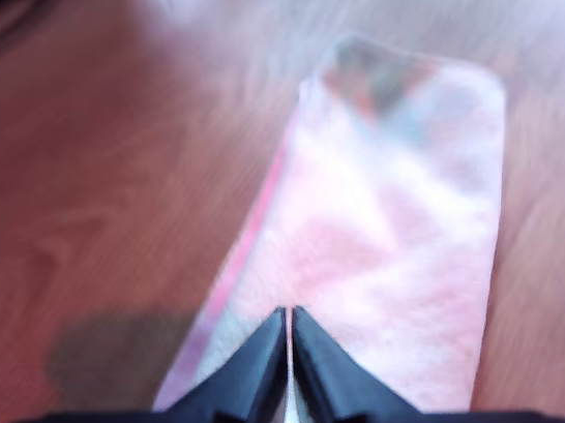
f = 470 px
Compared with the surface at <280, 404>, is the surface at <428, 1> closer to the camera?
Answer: No.
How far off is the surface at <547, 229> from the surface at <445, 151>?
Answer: 6.9 centimeters.
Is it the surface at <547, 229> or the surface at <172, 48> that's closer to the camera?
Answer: The surface at <547, 229>.
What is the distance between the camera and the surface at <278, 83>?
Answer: 30.1 centimeters.
